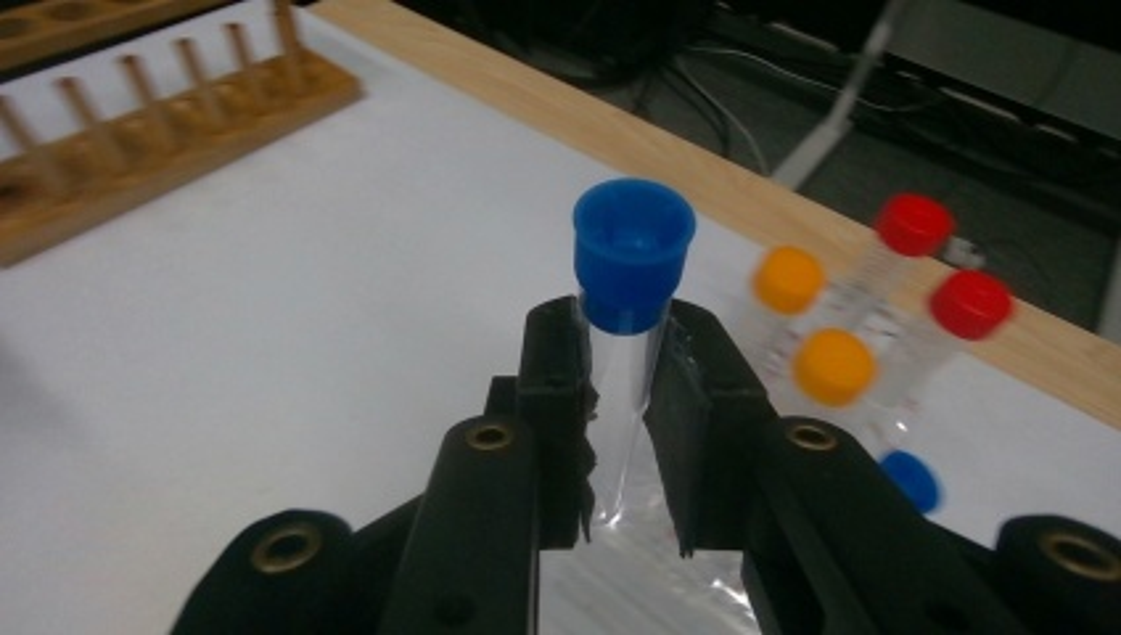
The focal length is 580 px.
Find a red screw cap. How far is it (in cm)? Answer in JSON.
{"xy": [916, 220], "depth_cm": 19.0}
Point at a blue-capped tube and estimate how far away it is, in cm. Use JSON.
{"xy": [633, 218], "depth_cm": 6.9}
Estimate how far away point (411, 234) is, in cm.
34.2
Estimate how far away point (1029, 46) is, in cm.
124.8
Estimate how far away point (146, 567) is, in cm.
21.9
